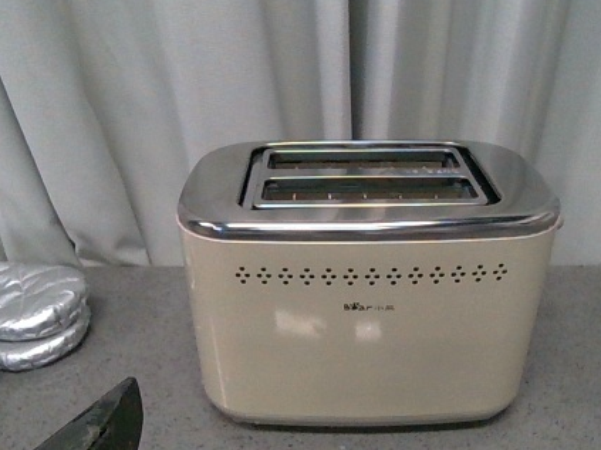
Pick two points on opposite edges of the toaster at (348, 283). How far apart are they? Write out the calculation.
Physical size ≈ 23.3 cm
Edges: (188, 283), (542, 283)
Apparent size = 542 − 188 = 354 px
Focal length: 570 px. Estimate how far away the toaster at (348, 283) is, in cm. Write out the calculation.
Distance = focal length × physical size / apparent size = 570 × 23.3 / 354 = 37.5 cm
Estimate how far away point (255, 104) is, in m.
0.543
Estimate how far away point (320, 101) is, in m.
0.568
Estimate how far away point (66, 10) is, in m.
0.525
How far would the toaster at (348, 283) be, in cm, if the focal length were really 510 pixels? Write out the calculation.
Distance = focal length × physical size / apparent size = 510 × 23.3 / 354 = 33.6 cm
